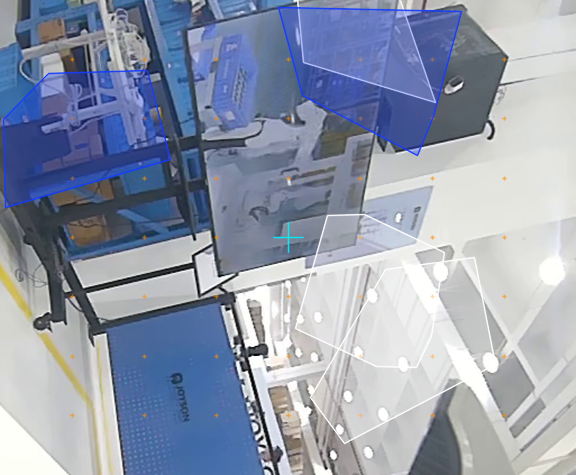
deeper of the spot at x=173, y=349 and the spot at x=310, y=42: spot at x=173, y=349
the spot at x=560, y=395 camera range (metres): 4.87
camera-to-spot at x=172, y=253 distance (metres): 3.57
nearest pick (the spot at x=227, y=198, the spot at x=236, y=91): spot at x=236, y=91
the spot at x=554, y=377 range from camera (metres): 5.01
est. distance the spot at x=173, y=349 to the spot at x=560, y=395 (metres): 3.39
